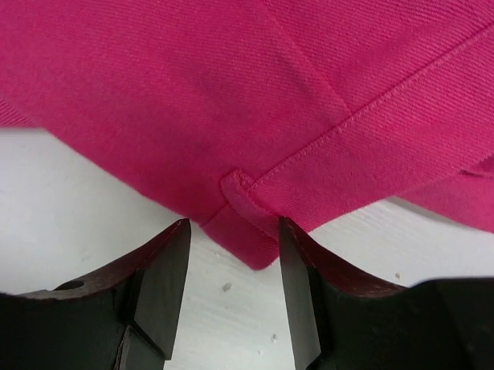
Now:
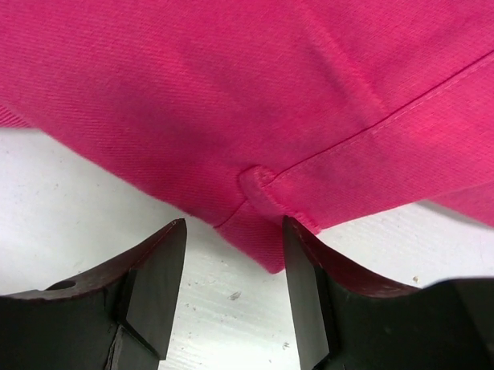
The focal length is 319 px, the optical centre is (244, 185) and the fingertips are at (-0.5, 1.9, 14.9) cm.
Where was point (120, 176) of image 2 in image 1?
[112, 173]
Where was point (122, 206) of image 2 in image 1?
[116, 203]
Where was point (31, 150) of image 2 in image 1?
[35, 150]
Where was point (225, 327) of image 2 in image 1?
[216, 317]
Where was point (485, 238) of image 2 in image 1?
[459, 235]
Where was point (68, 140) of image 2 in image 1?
[68, 138]
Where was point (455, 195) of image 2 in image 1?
[421, 191]
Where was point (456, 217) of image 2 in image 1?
[426, 214]
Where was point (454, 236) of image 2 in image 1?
[432, 234]
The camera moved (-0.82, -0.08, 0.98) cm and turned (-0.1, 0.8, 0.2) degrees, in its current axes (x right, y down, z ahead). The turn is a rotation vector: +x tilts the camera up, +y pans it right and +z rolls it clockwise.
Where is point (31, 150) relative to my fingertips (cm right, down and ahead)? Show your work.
Same point in image 1: (35, 150)
Lens distortion: small
Corrected for the turn = (35, 150) rotated by (0.1, -0.8, -0.2) degrees = (28, 150)
Parallax in x = 28 - 31 = -3 px, too small to triangulate
Depth by eye: about 15.0 cm
Right of the camera: about -10.2 cm
Down from the camera: about -1.7 cm
Offset = (right, down, depth) - fingertips = (-10.2, -1.7, 15.0) - (-0.5, 1.9, 14.9) = (-9.7, -3.6, 0.1) cm
If I closed now, would that point be between the fingertips? no
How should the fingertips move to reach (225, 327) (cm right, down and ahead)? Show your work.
Same point in image 1: (216, 317)
Lens distortion: small
Corrected for the turn = (216, 317) rotated by (0.1, -0.8, -0.2) degrees = (212, 317)
Parallax in x = 212 - 225 = -13 px
Pixels from centre = 212 - 244 = -32 px
Depth = (focal length * move right - pixels from centre * move ahead) / parallax = (319 * (-0.82) - (-32) * 0.98) / (-13) = (-261.58 - (-31.36)) / (-13) = -230.22 / (-13) = 17.7 cm
Right of the camera = (x - centre x) * depth / focal length = (225 - 244) * 17.7 / 319 = -1.1 cm
Down from the camera = (y - centre y) * depth / focal length = (327 - 185) * 17.7 / 319 = 7.9 cm
Offset = (right, down, depth) - fingertips = (-1.1, 7.9, 17.7) - (-0.5, 1.9, 14.9) = (-0.6, 6.0, 2.8) cm
If I closed now, would that point be between the fingertips? no
